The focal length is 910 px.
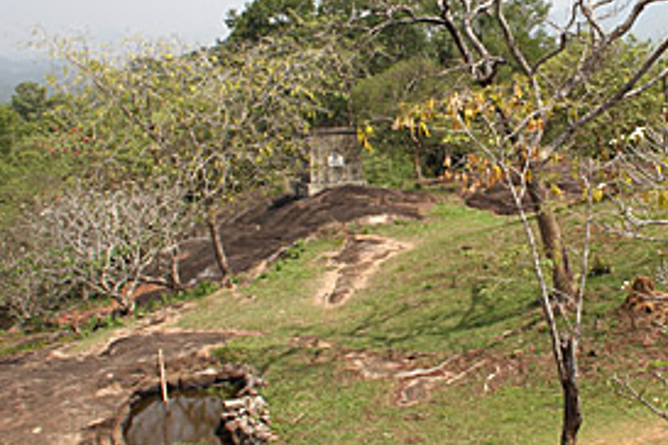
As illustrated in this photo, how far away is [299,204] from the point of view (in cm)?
2785

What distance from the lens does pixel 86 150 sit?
2239cm

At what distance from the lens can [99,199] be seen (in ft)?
67.6

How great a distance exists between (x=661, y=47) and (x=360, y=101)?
2118cm

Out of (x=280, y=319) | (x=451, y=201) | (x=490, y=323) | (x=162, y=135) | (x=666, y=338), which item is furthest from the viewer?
(x=451, y=201)

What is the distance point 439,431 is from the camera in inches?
454

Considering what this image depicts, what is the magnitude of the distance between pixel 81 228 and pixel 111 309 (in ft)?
6.01

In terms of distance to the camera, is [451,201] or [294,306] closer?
[294,306]

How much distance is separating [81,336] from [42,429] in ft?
19.4

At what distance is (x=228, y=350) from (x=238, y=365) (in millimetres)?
441

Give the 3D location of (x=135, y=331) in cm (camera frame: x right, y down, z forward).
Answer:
(-355, 196, 1804)

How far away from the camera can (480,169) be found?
9.85 m

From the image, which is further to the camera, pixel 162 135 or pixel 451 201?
pixel 451 201

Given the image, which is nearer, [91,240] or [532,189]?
[532,189]

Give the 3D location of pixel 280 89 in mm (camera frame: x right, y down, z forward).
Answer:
(-1177, -3044, 20995)

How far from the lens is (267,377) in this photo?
48.1ft

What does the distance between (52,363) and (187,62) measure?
7221 millimetres

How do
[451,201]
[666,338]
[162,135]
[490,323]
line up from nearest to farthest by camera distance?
[666,338]
[490,323]
[162,135]
[451,201]

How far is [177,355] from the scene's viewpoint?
15.8 m

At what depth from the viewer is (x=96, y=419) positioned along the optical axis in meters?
13.4

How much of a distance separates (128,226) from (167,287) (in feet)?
7.77

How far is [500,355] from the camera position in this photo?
1341 centimetres

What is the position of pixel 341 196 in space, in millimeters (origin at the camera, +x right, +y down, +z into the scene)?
(262, -764, 26667)
